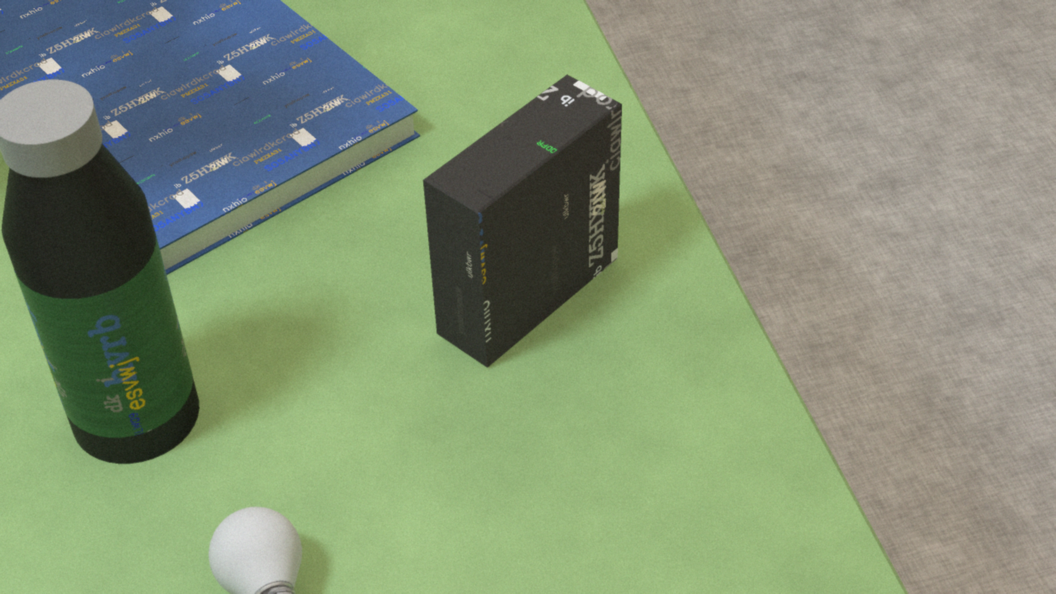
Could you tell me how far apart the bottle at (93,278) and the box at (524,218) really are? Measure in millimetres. 149 millimeters
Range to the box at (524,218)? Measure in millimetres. 560 millimeters
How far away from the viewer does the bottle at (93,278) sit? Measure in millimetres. 500 millimeters
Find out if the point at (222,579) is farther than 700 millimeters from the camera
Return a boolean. false
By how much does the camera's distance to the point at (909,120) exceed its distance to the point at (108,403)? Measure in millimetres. 1265 millimeters
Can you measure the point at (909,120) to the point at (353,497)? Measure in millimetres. 1371 millimeters
